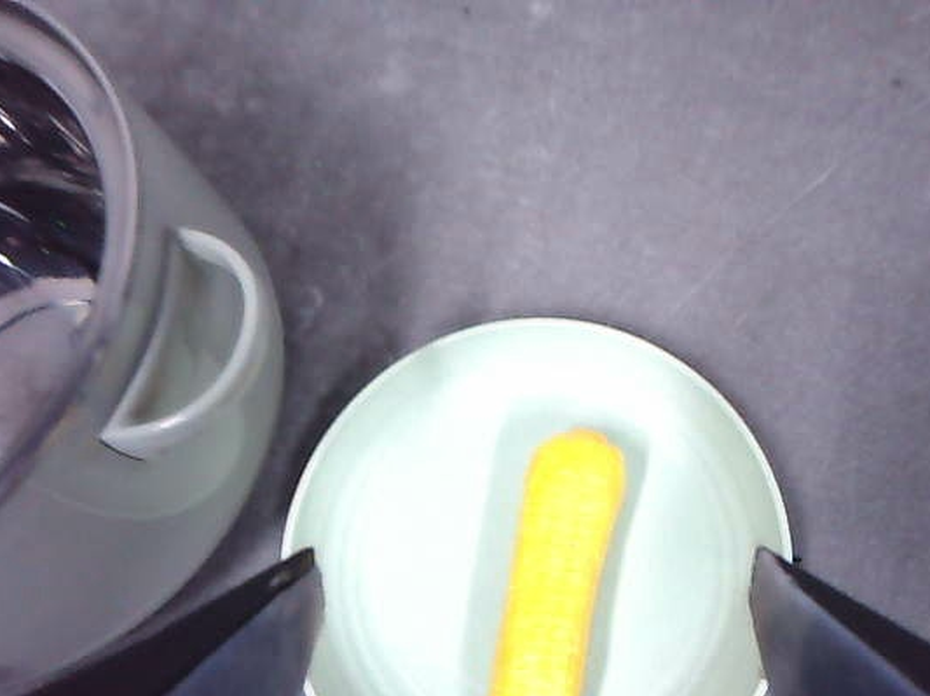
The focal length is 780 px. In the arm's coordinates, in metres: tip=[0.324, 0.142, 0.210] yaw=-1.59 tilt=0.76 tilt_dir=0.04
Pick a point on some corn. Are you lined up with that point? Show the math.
Corn: pixel (576, 475)
Spot straight below the gripper: (556, 659)
Gap right in the image ≈ 0.008 m
Gap up in the image ≈ 0.067 m
Image right, in the arm's axes = (cos(yaw), sin(yaw)) = (cos(-1.59), sin(-1.59)) = (-0.019, -1.000)
Image up, in the arm's axes = (-sin(yaw), cos(yaw)) = (1.000, -0.019)
Move = gap right × image right + gap up × image up = 0.008 × (-0.019, -1.000) + 0.067 × (1.000, -0.019) = (0.067, -0.009) m
New position = tip + move = (0.324, 0.142) + (0.067, -0.009) = (0.391, 0.133) m
Length of the move = √(0.067² + (-0.009)²) = 0.068 m
Lined up (within 0.02 m)? 0.068 ≥ 0.02, so no
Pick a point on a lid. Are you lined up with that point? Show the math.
Lid: pixel (47, 253)
Spot straight below the gripper: (556, 659)
Gap right in the image ≈ -0.236 m
Gap up in the image ≈ 0.178 m
Image right, in the arm's axes = (cos(yaw), sin(yaw)) = (cos(-1.59), sin(-1.59)) = (-0.019, -1.000)
Image up, in the arm's axes = (-sin(yaw), cos(yaw)) = (1.000, -0.019)
Move = gap right × image right + gap up × image up = -0.236 × (-0.019, -1.000) + 0.178 × (1.000, -0.019) = (0.182, 0.233) m
New position = tip + move = (0.324, 0.142) + (0.182, 0.233) = (0.506, 0.375) m
Length of the move = √(0.182² + 0.233²) = 0.296 m
Lined up (within 0.02 m)? 0.296 ≥ 0.02, so no
